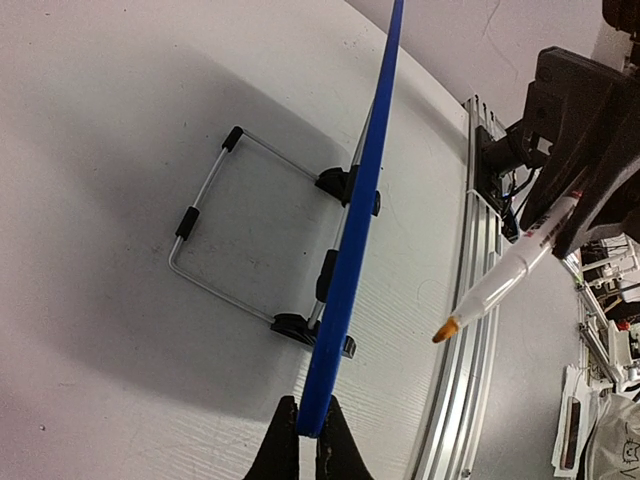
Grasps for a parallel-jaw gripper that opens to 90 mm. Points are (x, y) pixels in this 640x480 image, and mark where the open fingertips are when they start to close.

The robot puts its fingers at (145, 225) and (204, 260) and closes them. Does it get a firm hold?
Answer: No

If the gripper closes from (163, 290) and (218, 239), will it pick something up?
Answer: No

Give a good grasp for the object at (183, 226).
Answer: [[158, 208], [213, 246]]

